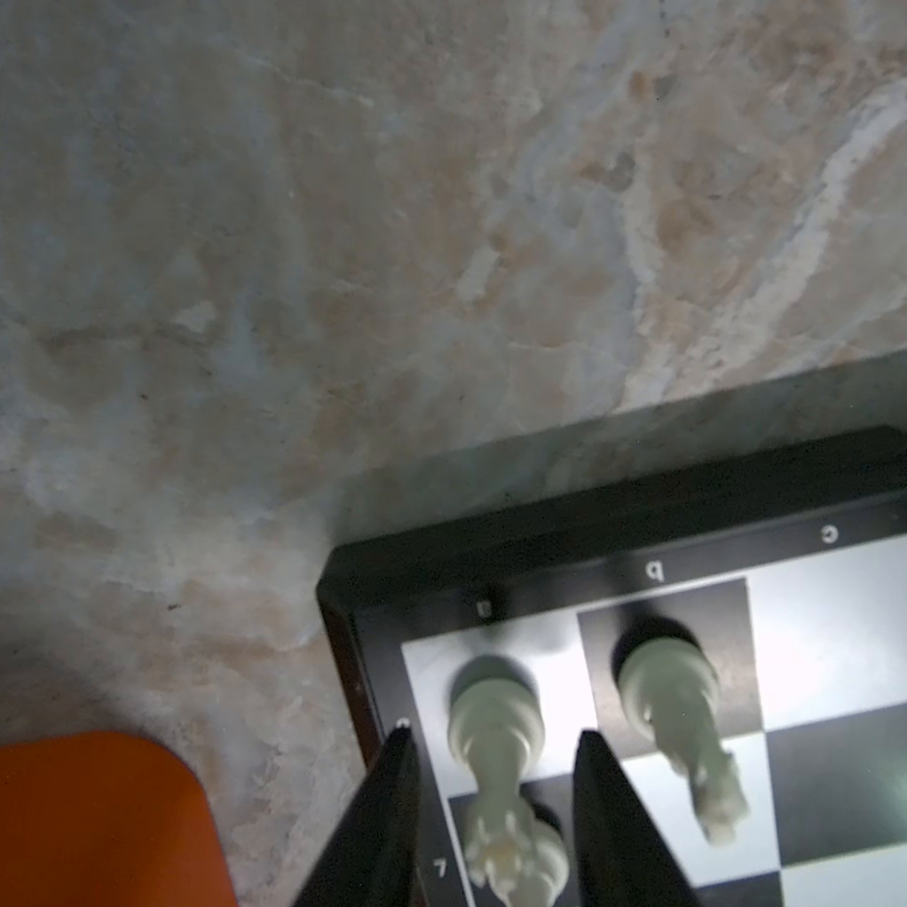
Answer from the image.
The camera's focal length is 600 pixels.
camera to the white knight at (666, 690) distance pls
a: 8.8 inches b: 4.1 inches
b
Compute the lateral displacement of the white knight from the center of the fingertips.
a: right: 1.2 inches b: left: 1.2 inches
a
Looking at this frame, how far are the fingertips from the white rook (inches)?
0.6 inches.
